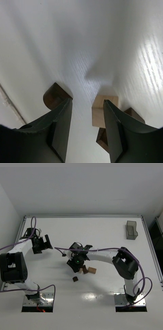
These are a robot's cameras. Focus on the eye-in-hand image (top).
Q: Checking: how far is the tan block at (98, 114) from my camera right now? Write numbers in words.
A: one hundred forty-four millimetres
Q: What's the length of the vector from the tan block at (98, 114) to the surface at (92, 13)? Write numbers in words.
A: one hundred eight millimetres
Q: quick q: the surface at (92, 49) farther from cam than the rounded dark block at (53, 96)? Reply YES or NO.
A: NO
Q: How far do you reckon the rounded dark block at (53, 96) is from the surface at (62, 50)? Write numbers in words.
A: sixty-two millimetres
